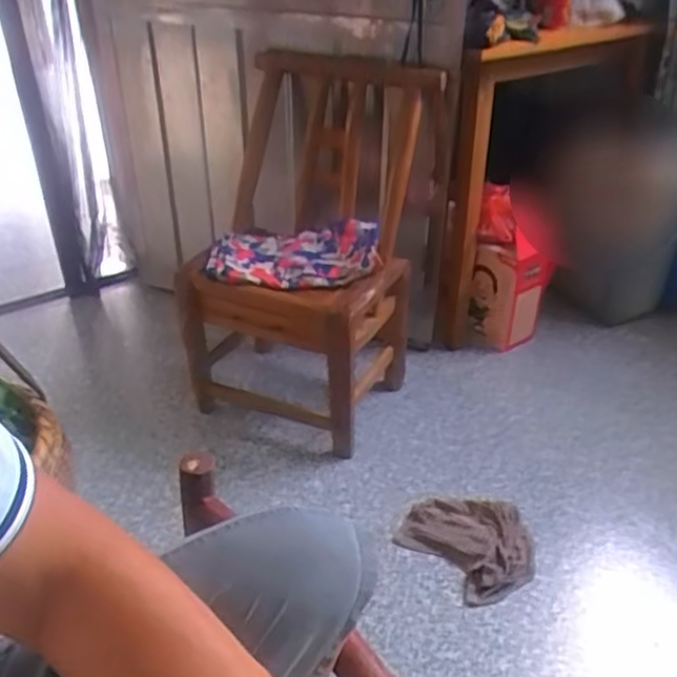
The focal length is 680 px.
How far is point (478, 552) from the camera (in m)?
1.034
